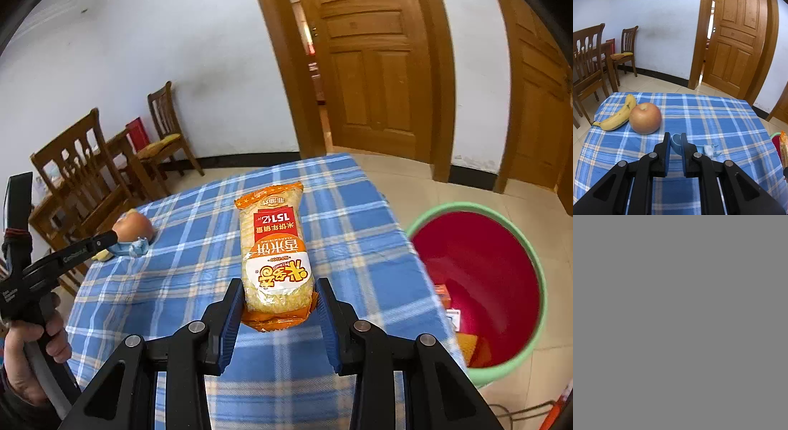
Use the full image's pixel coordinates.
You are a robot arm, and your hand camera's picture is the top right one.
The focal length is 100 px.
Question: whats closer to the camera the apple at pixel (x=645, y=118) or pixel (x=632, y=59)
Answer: the apple at pixel (x=645, y=118)

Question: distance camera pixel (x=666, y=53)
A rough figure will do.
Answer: 1312 millimetres

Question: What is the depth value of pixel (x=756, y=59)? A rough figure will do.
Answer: 973 millimetres

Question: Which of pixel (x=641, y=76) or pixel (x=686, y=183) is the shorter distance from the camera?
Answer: pixel (x=686, y=183)

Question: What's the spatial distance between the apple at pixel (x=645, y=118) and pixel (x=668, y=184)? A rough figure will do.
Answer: 132 millimetres

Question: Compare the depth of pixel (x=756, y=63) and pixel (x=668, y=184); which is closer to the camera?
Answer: pixel (x=668, y=184)

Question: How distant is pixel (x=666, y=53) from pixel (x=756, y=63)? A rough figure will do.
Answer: 1293 millimetres

